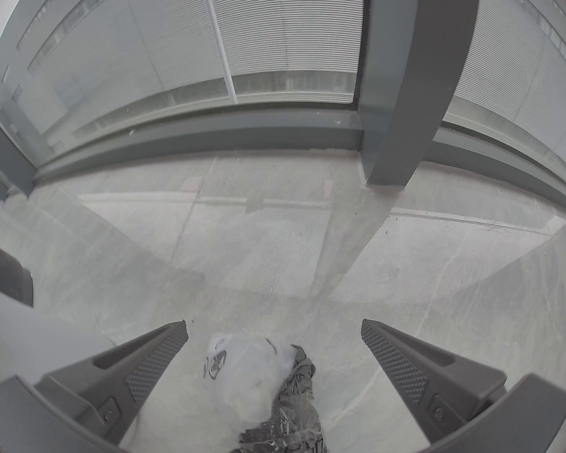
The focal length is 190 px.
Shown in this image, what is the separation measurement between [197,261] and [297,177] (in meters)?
0.189

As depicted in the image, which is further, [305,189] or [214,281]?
[305,189]

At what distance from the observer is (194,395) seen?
0.462 feet

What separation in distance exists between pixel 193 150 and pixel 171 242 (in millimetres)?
200

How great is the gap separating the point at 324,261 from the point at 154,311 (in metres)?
0.220

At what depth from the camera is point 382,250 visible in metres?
0.216

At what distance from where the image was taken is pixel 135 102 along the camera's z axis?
313 mm

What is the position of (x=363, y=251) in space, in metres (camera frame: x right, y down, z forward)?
(0.098, 0.029, 0.217)

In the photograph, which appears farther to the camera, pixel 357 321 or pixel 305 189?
pixel 305 189

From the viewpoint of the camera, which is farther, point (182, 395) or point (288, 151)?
point (288, 151)

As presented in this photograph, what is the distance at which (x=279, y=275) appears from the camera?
0.209m

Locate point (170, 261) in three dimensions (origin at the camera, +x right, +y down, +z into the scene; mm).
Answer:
(-152, 47, 225)

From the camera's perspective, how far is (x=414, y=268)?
0.200 metres

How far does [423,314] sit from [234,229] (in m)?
0.254

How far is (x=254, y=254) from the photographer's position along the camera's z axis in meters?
0.224

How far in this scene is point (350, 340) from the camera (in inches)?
6.61

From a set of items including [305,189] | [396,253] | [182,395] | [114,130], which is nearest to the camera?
[182,395]

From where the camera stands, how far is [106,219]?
0.273m

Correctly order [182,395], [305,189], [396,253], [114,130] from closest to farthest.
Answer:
1. [182,395]
2. [396,253]
3. [305,189]
4. [114,130]

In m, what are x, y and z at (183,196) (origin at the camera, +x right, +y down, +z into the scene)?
(-0.162, -0.050, 0.282)

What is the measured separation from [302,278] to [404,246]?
0.450ft

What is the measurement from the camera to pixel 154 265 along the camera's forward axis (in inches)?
8.75

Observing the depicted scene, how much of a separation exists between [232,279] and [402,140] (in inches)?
10.46
